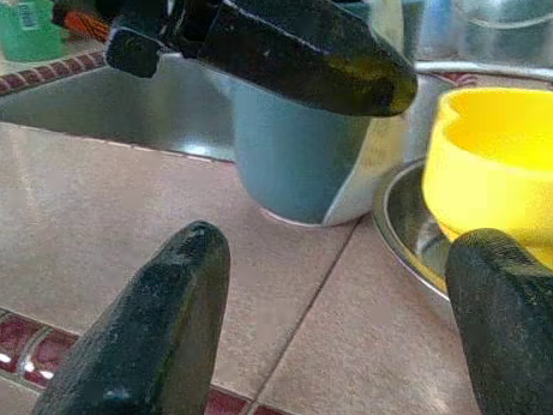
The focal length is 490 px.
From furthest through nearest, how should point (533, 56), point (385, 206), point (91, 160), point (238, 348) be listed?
point (533, 56) > point (91, 160) > point (385, 206) > point (238, 348)

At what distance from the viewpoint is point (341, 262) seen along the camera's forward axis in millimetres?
207

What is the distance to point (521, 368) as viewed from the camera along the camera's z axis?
0.226 feet

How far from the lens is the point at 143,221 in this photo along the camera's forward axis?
0.788 ft

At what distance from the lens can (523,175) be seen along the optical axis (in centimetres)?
10.0

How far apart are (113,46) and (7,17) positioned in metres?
0.49

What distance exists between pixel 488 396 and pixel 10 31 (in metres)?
0.58

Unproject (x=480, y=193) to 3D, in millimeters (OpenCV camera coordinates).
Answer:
(47, -3, 110)

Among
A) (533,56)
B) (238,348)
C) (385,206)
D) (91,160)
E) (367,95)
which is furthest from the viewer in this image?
(533,56)

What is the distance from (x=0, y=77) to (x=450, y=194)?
0.49m

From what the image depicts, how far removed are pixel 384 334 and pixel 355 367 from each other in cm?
1.9

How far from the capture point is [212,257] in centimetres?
9.0

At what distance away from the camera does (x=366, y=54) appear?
0.440 ft

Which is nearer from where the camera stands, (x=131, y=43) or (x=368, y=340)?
(x=131, y=43)

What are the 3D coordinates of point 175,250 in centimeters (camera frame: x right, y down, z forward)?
(-1.8, 0.8, 8.7)

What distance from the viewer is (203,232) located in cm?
9.7

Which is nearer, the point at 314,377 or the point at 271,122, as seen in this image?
the point at 314,377

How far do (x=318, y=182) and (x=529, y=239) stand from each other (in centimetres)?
10.4

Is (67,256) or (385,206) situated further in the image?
(67,256)

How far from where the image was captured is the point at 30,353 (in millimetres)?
168

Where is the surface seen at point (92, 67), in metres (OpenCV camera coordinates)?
(-0.208, -0.159, 0.564)

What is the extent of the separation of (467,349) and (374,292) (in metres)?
0.10

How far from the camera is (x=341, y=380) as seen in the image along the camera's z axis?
15.2 cm
